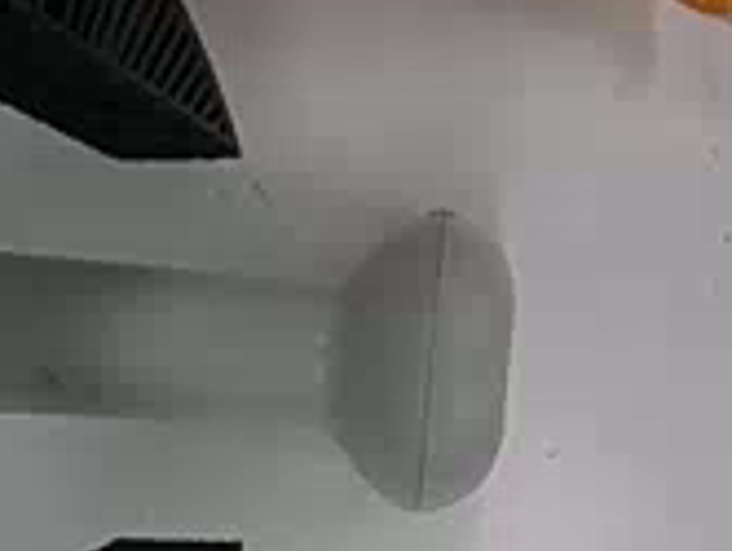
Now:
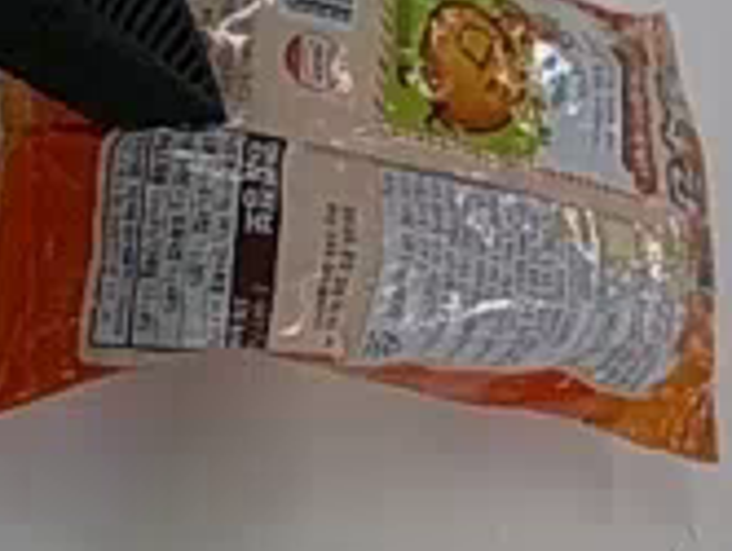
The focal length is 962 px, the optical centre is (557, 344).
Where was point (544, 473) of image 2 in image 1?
[572, 34]
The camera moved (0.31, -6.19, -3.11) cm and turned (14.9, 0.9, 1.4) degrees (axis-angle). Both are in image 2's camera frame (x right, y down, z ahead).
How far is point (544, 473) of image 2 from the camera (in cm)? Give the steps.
Same point in image 1: (572, 34)
Lens distortion: small
Corrected for the turn = (572, 34) rotated by (-14.9, -0.9, -1.4) degrees = (552, 294)
Shift in y = 294 - 473 = -179 px
Pixels from centre = 294 - 344 = -50 px
Depth = (focal length * move down - pixels from centre * move ahead) / shift = (962 * (-6.19) - (-50) * (-3.11)) / (-179) = (-5954.78 - 155.5) / (-179) = -6110.28 / (-179) = 34.1 cm
